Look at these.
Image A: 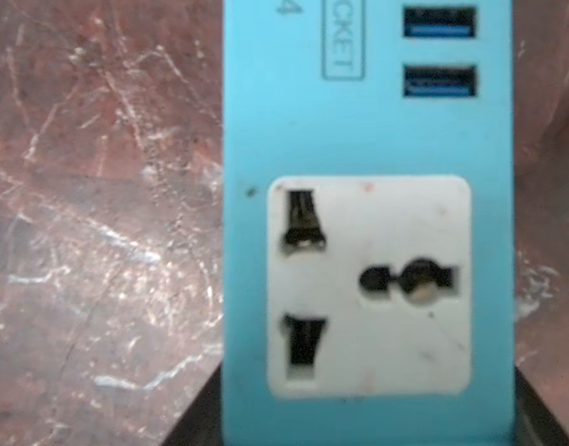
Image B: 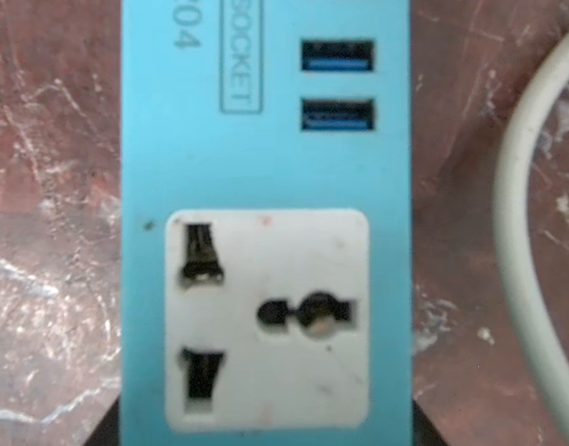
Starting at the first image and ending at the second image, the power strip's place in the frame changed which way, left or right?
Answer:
left
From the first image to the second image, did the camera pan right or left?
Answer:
right
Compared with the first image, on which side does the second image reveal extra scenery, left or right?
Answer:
right
